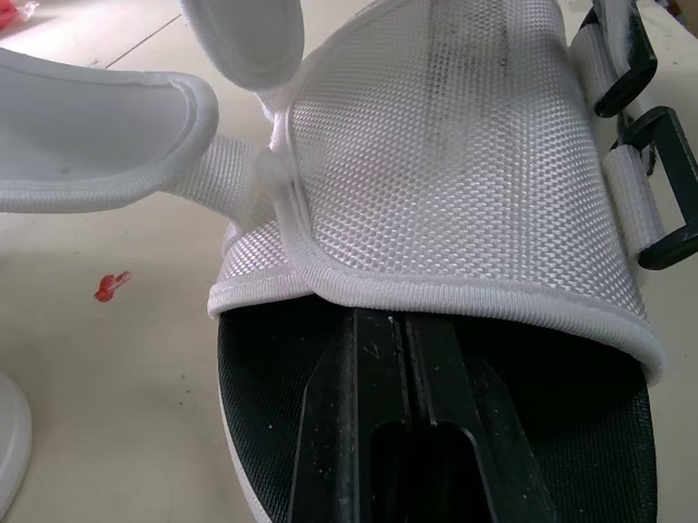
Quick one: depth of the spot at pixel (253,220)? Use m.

Depth: 0.103 m.

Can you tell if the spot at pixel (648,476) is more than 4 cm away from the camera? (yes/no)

Yes.

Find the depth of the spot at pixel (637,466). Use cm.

Roughly 8.5 cm from the viewpoint.

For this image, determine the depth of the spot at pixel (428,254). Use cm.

Somewhere near 7.5 cm.

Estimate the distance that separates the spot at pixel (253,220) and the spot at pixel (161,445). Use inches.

Best guess: 3.1 in.

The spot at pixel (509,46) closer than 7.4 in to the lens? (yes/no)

Yes.

